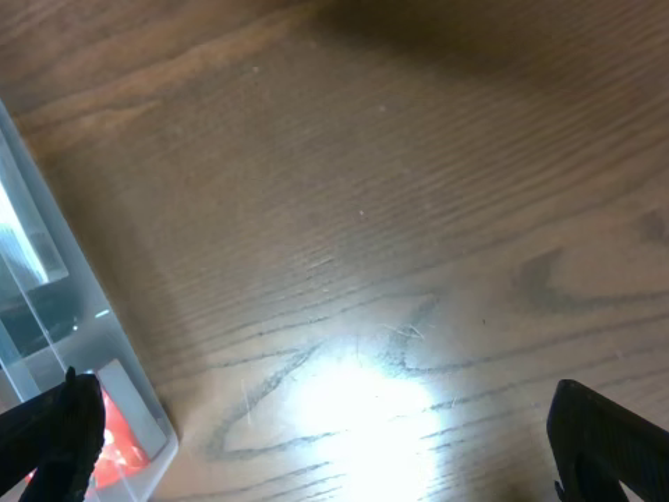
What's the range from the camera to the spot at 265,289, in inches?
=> about 11.5 in
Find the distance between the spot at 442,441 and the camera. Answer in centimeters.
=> about 29.7 cm
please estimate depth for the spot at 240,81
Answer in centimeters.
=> about 27.2 cm
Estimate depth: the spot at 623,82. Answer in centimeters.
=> about 25.5 cm
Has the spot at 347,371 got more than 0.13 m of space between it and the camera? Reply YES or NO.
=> YES
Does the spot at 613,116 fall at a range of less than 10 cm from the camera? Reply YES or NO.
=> NO
